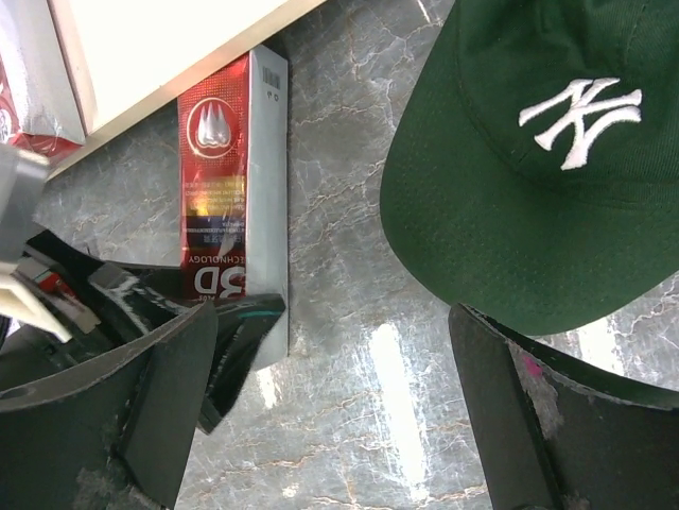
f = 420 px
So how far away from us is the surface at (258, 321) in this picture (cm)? 23.5
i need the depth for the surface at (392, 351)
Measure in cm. 24.8
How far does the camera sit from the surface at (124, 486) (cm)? 8.5
